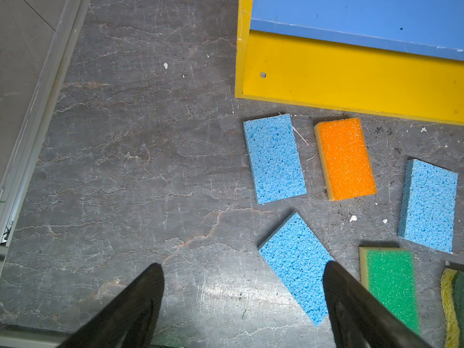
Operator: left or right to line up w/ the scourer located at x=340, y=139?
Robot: Right.
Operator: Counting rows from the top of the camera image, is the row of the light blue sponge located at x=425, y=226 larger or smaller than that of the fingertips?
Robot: Smaller.
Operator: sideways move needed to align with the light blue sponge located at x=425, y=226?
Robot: Right 27.8 centimeters.
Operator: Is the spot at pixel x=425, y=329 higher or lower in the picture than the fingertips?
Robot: Lower.
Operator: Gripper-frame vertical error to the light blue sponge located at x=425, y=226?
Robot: Down 12.2 centimeters.
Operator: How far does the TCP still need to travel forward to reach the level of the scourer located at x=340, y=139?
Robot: Roughly 22.3 centimeters.
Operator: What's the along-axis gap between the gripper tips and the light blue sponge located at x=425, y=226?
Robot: Roughly 15.9 centimeters.
